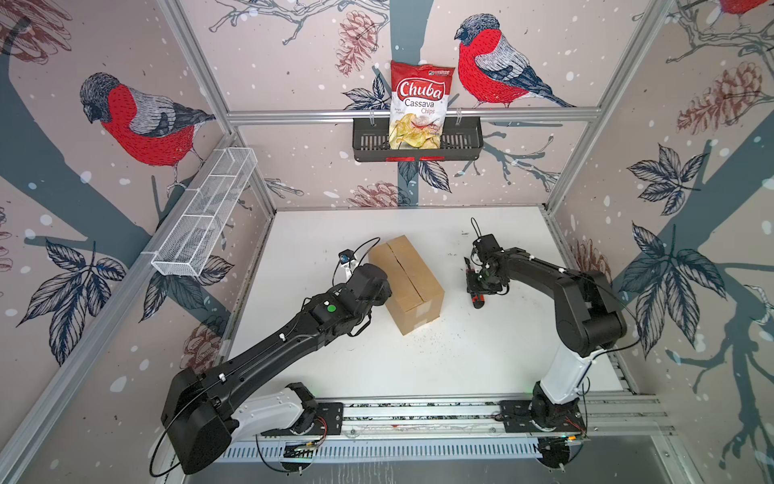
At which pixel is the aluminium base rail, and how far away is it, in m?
(425, 419), 0.756 m
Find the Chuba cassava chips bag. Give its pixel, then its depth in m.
(410, 129), 0.890 m
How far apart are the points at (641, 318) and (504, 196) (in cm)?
62.0
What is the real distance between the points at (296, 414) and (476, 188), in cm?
98.9
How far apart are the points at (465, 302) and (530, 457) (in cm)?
41.3
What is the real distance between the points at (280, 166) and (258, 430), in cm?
87.2
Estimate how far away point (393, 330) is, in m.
0.900
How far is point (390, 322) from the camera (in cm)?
91.6
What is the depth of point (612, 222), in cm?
91.9
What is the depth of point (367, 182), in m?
1.187
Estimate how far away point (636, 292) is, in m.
0.829
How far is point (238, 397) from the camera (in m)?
0.419
